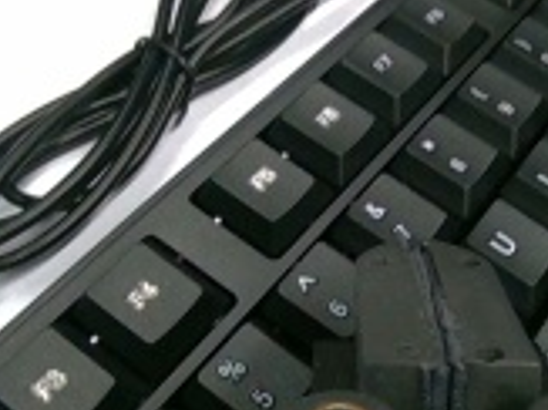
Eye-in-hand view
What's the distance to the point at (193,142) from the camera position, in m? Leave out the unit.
0.162
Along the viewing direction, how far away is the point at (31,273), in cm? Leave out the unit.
14.1
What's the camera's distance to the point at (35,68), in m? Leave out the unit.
0.173
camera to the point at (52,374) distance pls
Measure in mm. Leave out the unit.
107
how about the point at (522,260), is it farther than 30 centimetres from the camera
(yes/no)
No.
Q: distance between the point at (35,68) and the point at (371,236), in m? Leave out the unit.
0.093
